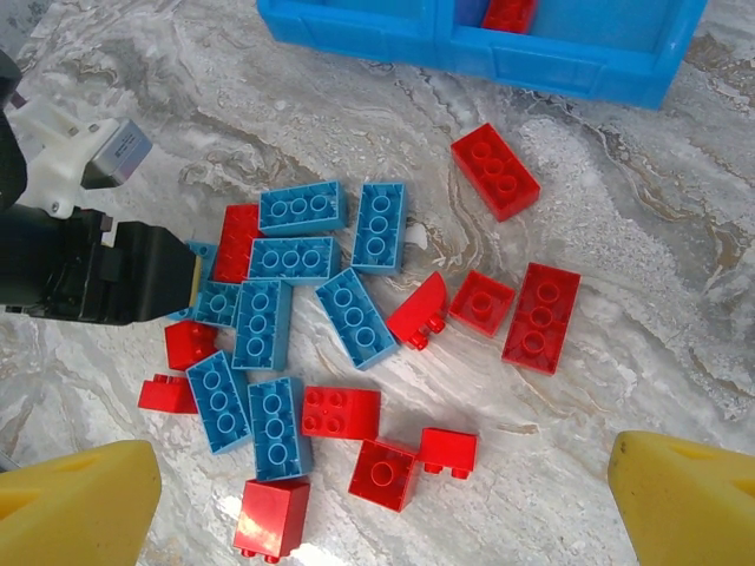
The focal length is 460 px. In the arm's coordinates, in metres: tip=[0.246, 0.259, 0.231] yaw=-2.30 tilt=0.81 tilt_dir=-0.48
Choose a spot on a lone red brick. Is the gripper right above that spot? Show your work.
Lone red brick: at (496, 171)
Where the gripper would land: (465, 449)
Gap right in the picture ≈ 0.033 m
Gap up in the picture ≈ 0.179 m
Picture right, in the arm's axes = (cos(yaw), sin(yaw)) = (cos(-2.30), sin(-2.30)) = (-0.666, -0.746)
Picture up, in the arm's axes = (-sin(yaw), cos(yaw)) = (0.746, -0.666)
Move = gap right × picture right + gap up × picture up = 0.033 × (-0.666, -0.746) + 0.179 × (0.746, -0.666) = (0.112, -0.144) m
Target = tip + move = (0.246, 0.259) + (0.112, -0.144) = (0.358, 0.115) m
Distance to move = √(0.112² + (-0.144)²) = 0.182 m
Lined up (within 0.02 m)? 0.182 ≥ 0.02, so no
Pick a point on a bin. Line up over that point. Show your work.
Bin: at (555, 53)
Where the gripper would land: (465, 449)
Gap right in the picture ≈ 0.077 m
Gap up in the picture ≈ 0.235 m
Picture right, in the arm's axes = (cos(yaw), sin(yaw)) = (cos(-2.30), sin(-2.30)) = (-0.666, -0.746)
Picture up, in the arm's axes = (-sin(yaw), cos(yaw)) = (0.746, -0.666)
Move = gap right × picture right + gap up × picture up = 0.077 × (-0.666, -0.746) + 0.235 × (0.746, -0.666) = (0.124, -0.214) m
Target = tip + move = (0.246, 0.259) + (0.124, -0.214) = (0.370, 0.045) m
Distance to move = √(0.124² + (-0.214)²) = 0.247 m
Lined up before the move (within 0.02 m)? 0.247 ≥ 0.02, so no
